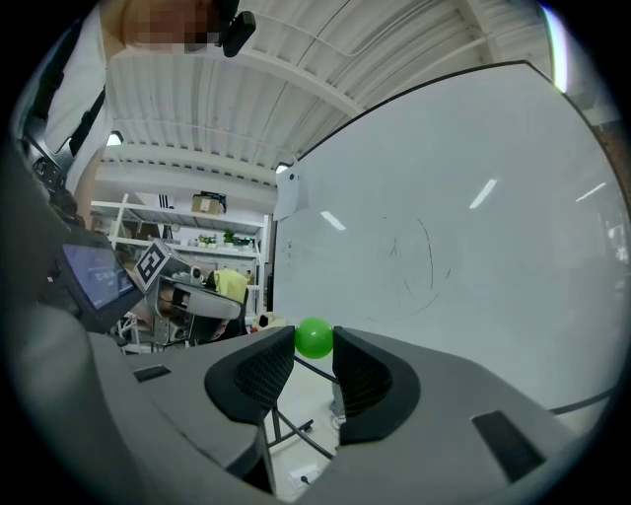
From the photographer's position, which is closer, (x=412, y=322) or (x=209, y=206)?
(x=412, y=322)

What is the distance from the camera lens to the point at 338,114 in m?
1.358

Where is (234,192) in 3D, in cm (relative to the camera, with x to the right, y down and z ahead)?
(-144.9, -102.3, 234.8)

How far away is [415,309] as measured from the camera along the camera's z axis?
25.9 centimetres

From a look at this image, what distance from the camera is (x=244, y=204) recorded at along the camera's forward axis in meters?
2.597

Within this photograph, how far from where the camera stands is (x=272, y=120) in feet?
4.626

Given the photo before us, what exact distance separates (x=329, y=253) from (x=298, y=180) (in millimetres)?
394

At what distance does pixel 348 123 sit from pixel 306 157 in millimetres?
241

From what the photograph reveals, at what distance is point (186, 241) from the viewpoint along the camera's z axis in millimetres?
1478

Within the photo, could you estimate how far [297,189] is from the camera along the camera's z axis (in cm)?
61.9

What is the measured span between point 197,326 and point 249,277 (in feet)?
6.202

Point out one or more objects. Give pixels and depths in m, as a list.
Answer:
- small green ball magnet (315, 338): 0.102 m

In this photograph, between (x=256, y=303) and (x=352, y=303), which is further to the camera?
(x=256, y=303)

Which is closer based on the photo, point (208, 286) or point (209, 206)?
point (208, 286)

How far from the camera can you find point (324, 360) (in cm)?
39.3

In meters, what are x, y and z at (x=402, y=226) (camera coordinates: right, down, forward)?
(0.195, -0.054, 0.303)

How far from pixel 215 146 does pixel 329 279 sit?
2487 mm

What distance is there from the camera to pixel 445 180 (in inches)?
9.44
